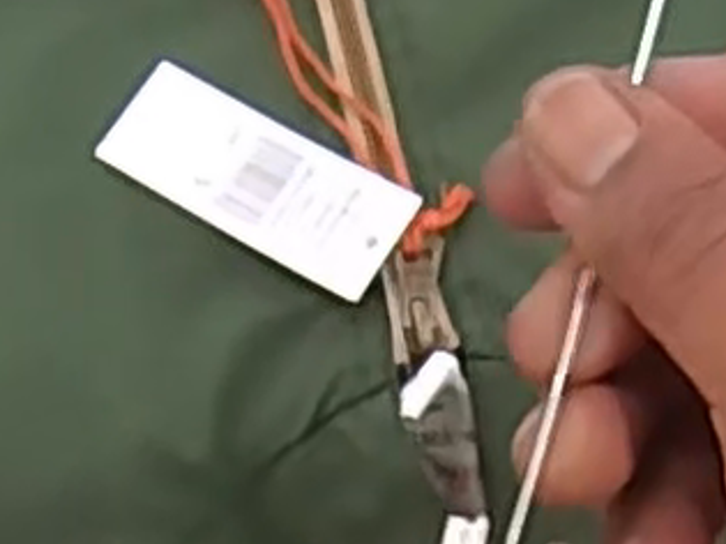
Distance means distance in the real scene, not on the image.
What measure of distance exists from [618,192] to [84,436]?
0.716ft

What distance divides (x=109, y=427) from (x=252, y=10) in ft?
0.38

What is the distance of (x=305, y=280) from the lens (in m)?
0.40

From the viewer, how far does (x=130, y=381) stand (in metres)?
0.40

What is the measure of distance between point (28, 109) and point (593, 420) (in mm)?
244

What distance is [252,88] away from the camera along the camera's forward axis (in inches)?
16.58

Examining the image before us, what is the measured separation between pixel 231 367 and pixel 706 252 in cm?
21.8

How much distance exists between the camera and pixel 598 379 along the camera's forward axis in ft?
0.71

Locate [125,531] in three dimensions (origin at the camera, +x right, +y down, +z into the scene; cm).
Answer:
(-5.8, 6.3, 39.7)

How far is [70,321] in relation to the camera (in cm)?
40.2

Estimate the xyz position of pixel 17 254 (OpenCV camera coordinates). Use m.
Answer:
(-0.088, -0.004, 0.407)

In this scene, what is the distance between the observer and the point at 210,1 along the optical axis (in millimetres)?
429

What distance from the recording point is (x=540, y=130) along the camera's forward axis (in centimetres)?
21.3

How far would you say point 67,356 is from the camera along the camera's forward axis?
1.311ft

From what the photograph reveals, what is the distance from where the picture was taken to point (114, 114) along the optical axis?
42.2cm

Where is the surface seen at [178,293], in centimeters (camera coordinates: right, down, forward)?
(-4.6, 0.5, 40.4)
